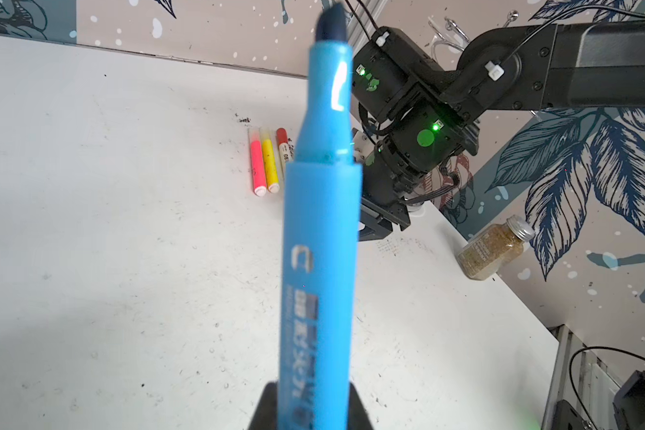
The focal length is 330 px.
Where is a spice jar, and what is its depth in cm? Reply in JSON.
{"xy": [496, 246], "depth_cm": 53.0}
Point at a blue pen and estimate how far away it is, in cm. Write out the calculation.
Pixel: (330, 241)
Opposite edges: (283, 254), (356, 258)
Size in the image = √((356 − 283)² + (258 − 254)²) = 73 px
Actual size ≈ 1.3 cm
Distance from the camera = focal length × actual size ÷ size in the image = 330 × 1.3 ÷ 73 = 5.9 cm
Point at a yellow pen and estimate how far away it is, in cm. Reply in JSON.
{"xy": [265, 131], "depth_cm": 53.4}
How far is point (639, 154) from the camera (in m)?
0.514
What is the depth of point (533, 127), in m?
0.602
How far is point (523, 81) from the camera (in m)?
0.250
